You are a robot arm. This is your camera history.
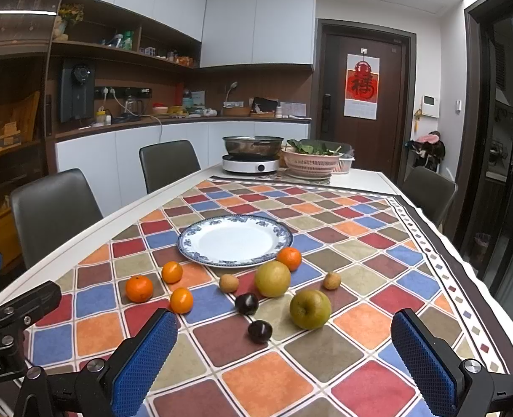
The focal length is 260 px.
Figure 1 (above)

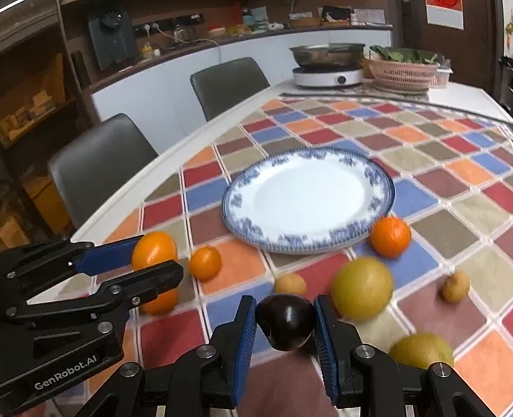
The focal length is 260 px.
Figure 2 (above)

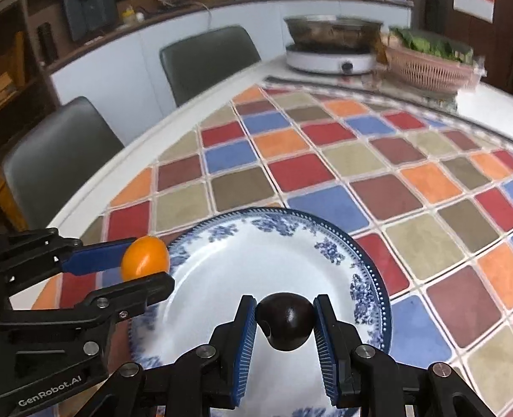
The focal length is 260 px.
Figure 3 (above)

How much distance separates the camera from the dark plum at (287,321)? roughly 4.0 in
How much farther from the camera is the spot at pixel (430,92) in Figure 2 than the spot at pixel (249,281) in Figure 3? 17.1 in
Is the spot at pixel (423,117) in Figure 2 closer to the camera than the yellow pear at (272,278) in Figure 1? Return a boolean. false
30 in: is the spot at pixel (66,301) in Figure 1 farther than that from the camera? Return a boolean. false
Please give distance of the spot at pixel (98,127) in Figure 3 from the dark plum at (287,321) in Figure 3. roughly 32.4 in
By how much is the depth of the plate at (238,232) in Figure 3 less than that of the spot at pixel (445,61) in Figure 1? 56.0 in
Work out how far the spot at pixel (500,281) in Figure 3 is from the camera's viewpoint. roughly 6.6 in
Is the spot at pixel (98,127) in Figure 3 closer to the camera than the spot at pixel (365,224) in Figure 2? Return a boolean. false
